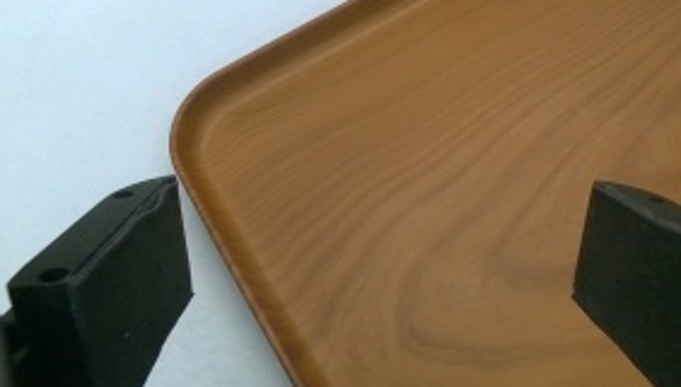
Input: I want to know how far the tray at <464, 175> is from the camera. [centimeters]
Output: The camera is 19.0 centimeters from the tray at <464, 175>.
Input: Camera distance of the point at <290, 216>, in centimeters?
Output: Approximately 19.0 centimeters.
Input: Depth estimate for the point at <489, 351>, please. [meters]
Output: 0.159 meters, roughly.
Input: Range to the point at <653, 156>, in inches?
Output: 7.3 inches, roughly.
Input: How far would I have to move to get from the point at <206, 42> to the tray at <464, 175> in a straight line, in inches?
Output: Estimated: 5.2 inches.
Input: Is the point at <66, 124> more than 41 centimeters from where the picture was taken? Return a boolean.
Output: false
